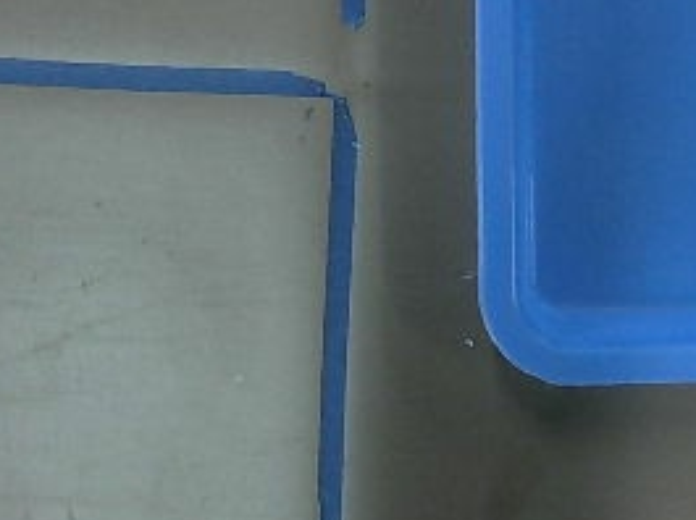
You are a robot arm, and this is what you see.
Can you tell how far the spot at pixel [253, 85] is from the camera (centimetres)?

Maybe 48.0 centimetres.

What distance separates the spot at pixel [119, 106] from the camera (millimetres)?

Estimated at 482 millimetres.

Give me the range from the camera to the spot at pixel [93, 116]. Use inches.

Estimated at 19.0 inches.

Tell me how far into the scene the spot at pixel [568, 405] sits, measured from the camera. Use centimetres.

The depth is 49.7 centimetres.

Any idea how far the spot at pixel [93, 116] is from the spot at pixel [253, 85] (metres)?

Looks like 0.064 metres.

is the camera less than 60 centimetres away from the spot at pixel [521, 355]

Yep.

